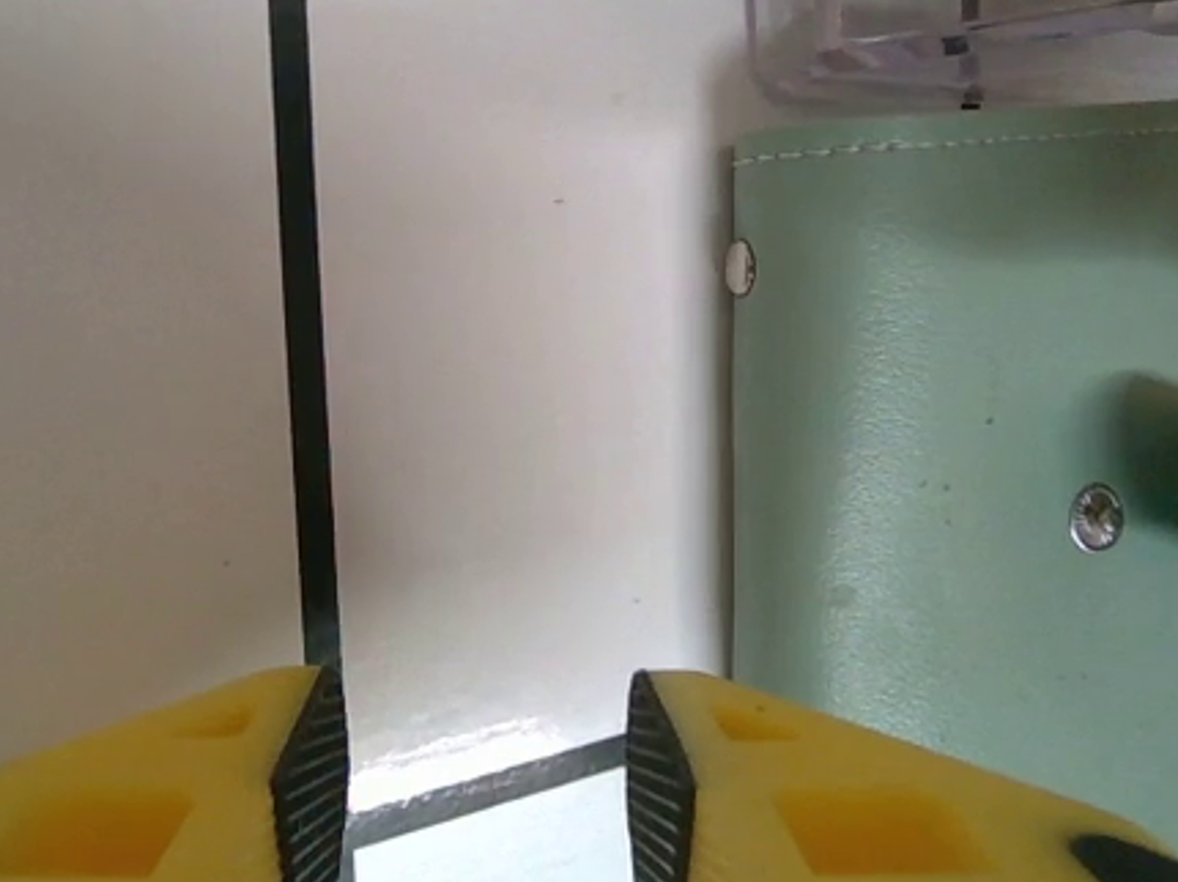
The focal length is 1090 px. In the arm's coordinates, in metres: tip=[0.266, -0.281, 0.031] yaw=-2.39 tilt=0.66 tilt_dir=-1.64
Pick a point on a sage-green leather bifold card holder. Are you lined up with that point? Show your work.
Sage-green leather bifold card holder: pixel (998, 551)
Where the gripper would land if it went straight down: (379, 645)
Gap right in the picture ~ 0.073 m
Gap up in the picture ~ 0.006 m
Picture right, in the arm's axes = (cos(yaw), sin(yaw)) = (cos(-2.39), sin(-2.39)) = (-0.731, -0.683)
Picture up, in the arm's axes = (-sin(yaw), cos(yaw)) = (0.683, -0.731)
Move = gap right * picture right + gap up * picture up = 0.073 * (-0.731, -0.683) + 0.006 * (0.683, -0.731) = (-0.049, -0.054) m
New position = tip + move = (0.266, -0.281) + (-0.049, -0.054) = (0.217, -0.335) m
Distance to move = sqrt((-0.049)**2 + (-0.054)**2) = 0.073 m
Lined up (within 0.02 m)? 0.073 >= 0.02, so no
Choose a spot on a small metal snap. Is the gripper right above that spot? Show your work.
Small metal snap: pixel (1094, 516)
Where the gripper would land if it went straight down: (379, 645)
Gap right in the picture ~ 0.090 m
Gap up in the picture ~ 0.008 m
Picture right, in the arm's axes = (cos(yaw), sin(yaw)) = (cos(-2.39), sin(-2.39)) = (-0.731, -0.683)
Picture up, in the arm's axes = (-sin(yaw), cos(yaw)) = (0.683, -0.731)
Move = gap right * picture right + gap up * picture up = 0.090 * (-0.731, -0.683) + 0.008 * (0.683, -0.731) = (-0.060, -0.067) m
New position = tip + move = (0.266, -0.281) + (-0.060, -0.067) = (0.206, -0.348) m
Distance to move = sqrt((-0.060)**2 + (-0.067)**2) = 0.090 m
Lined up (within 0.02 m)? 0.090 >= 0.02, so no
